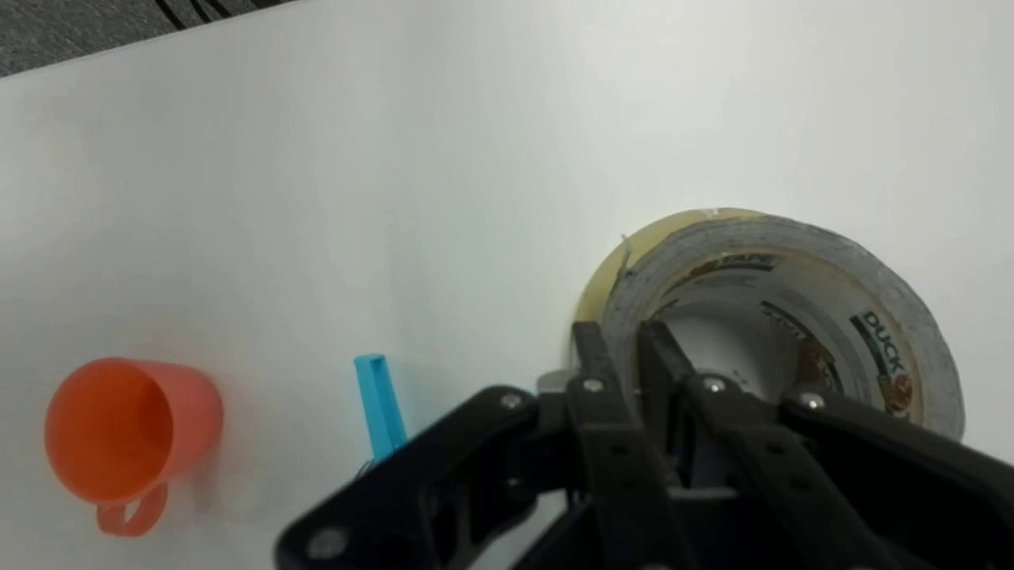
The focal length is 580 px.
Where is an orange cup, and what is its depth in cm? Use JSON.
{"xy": [135, 408], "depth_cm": 25.5}
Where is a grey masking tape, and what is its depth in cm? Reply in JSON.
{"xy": [787, 309], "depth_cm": 20.1}
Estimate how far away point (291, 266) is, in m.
0.264
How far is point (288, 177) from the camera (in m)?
0.265
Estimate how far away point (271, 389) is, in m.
0.265
